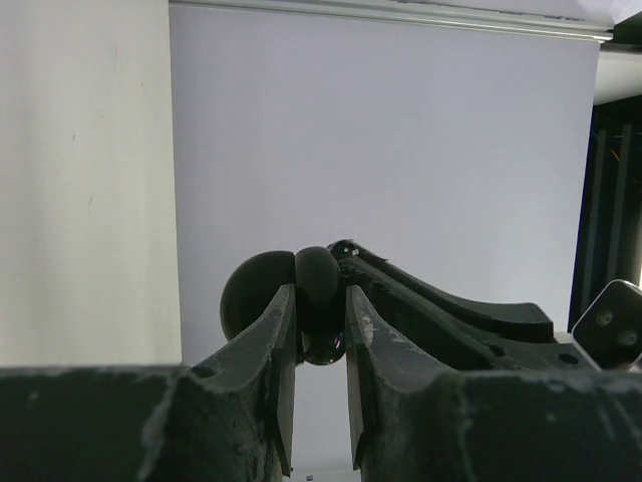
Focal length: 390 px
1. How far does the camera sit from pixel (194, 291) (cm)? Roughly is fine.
Maybe 79 centimeters.
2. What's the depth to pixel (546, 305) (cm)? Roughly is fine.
The depth is 94 centimeters.
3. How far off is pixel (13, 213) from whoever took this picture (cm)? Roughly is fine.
24 centimeters, roughly.
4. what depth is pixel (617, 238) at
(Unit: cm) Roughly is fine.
Pixel (617, 238) sits about 188 centimeters away.
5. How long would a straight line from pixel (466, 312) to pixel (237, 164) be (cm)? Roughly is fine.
I'd say 66 centimeters.
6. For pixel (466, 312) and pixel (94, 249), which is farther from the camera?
I'd go with pixel (94, 249).
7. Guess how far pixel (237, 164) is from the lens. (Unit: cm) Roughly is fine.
Roughly 77 centimeters.
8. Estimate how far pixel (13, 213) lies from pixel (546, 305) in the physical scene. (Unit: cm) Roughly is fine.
They're about 102 centimeters apart.
